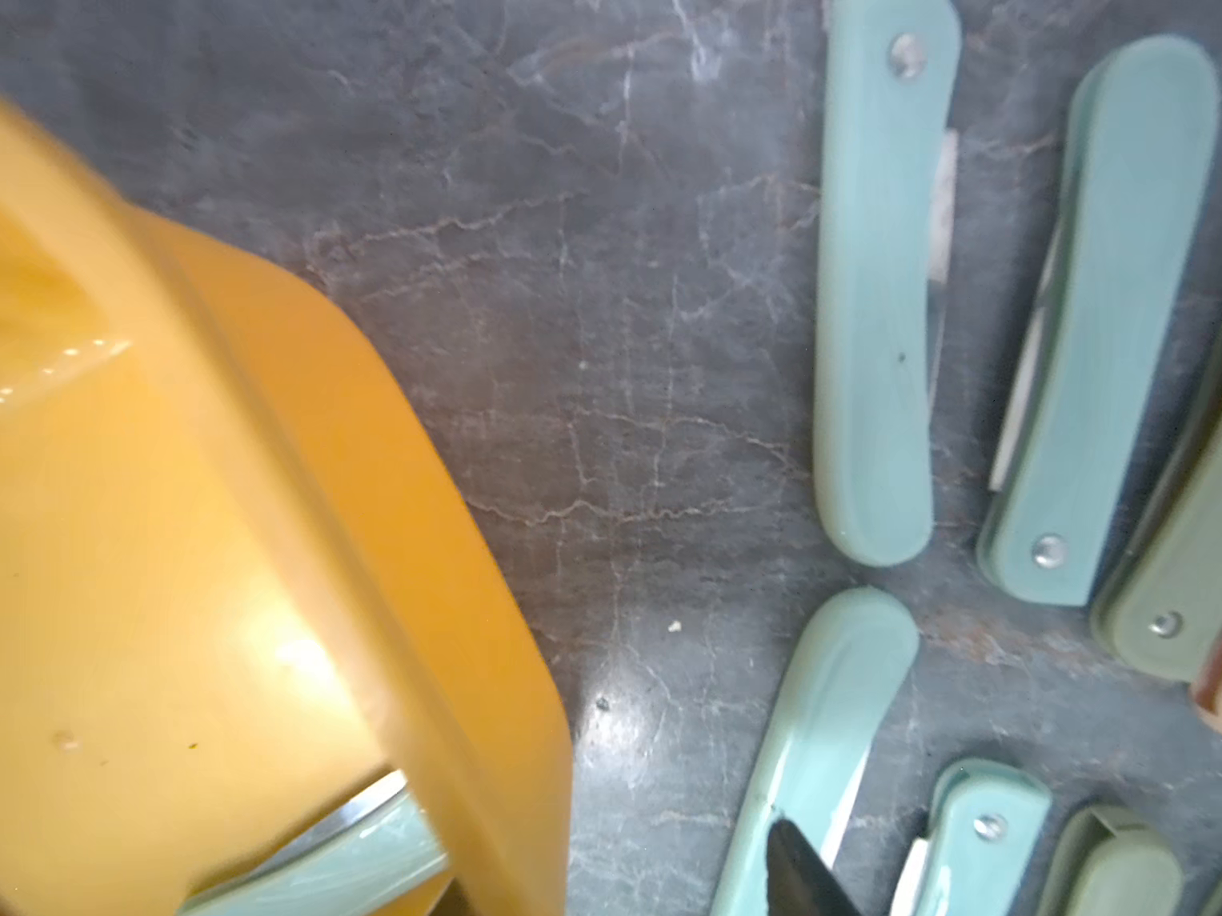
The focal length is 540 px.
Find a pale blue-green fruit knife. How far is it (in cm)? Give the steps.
Position in the image: (1142, 128)
Endpoints: (1035, 304), (1165, 332)
Span in the image = √((1165 − 1035)² + (332 − 304)²) = 133 px
True span ≈ 2.4 cm
Depth = focal length × true span / span in the image = 540 × 2.4 / 133 = 9.7 cm
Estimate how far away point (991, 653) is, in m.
0.124
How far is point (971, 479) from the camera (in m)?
0.116
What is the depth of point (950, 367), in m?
0.112
